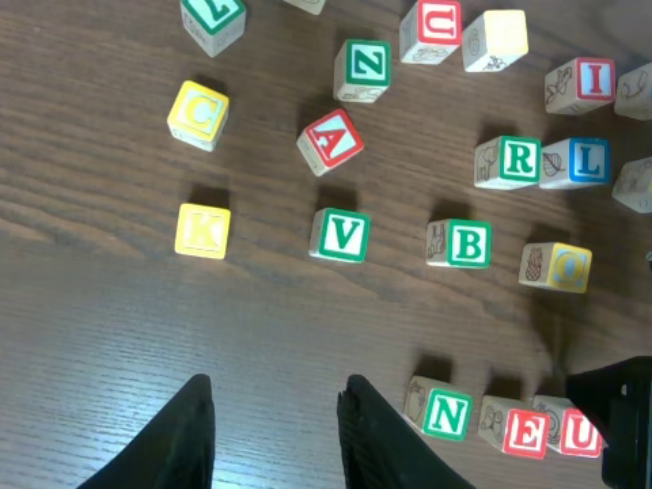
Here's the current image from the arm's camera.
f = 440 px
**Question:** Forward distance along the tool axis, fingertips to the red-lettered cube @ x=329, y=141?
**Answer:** 205 mm

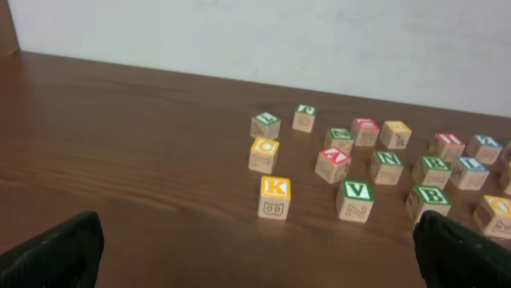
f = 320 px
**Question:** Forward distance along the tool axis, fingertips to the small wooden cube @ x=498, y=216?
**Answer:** 175 mm

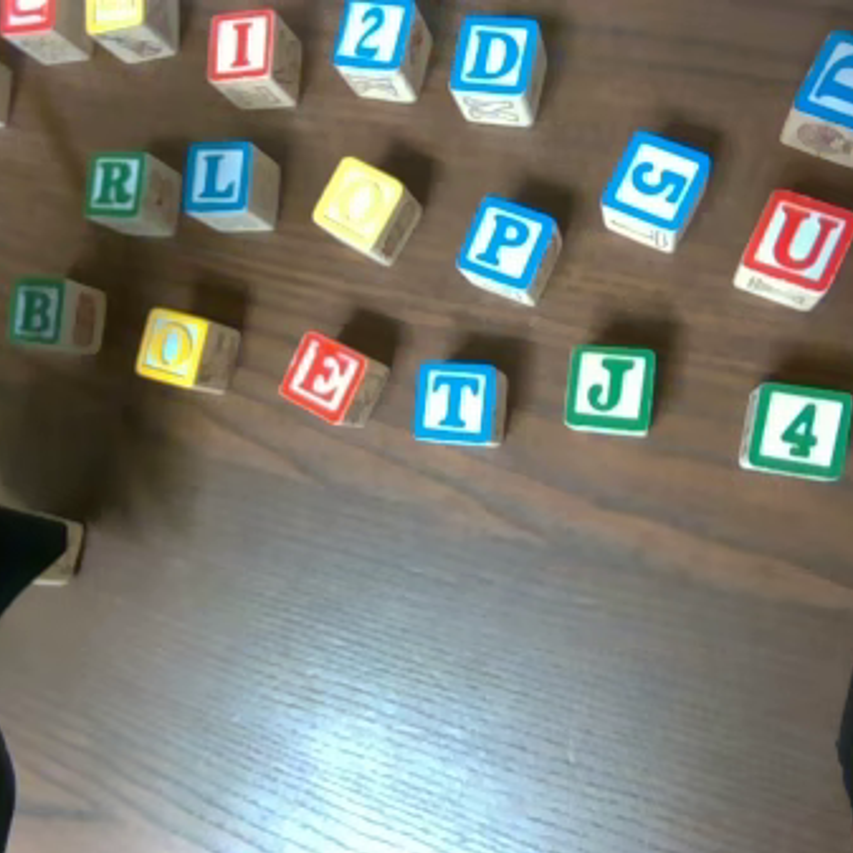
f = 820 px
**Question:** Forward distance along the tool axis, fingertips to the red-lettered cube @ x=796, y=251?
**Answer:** 214 mm

